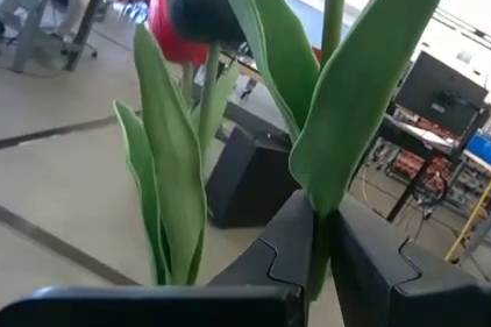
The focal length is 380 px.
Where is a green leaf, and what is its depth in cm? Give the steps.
Position in the image: (268, 21)
Edges: (247, 39), (296, 17)
Size in the image = sqrt((296 - 247)^2 + (39 - 17)^2) = 54 px
True size: about 1.4 cm
Depth = focal length * true size / size in the image = 380 * 1.4 / 54 = 9.9 cm
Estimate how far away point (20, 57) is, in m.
2.66
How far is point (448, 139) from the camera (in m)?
2.88
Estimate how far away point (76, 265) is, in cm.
143.9
